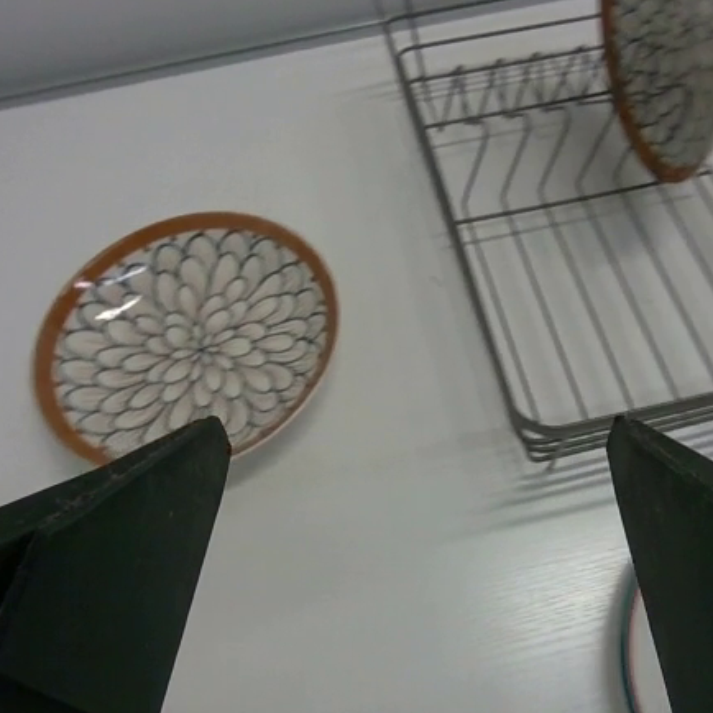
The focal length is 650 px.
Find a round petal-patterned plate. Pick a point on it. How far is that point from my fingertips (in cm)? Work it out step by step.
Where the fingertips would meet: at (413, 434), depth ≈ 14.9 cm
Round petal-patterned plate: at (204, 316), depth ≈ 46.7 cm
Forward = object depth - fingertip depth = 46.7 - 14.9 = 31.8 cm
Right of the fingertips ≈ -16.7 cm
Down from the fingertips ≈ -4.6 cm
Straight-line distance = √(forward² + right² + down²) = √(31.8² + (-16.7)² + (-4.6)²) = 36.2 cm
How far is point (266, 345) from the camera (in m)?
0.453
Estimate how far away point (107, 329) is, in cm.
45.6
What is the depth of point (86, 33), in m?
0.629
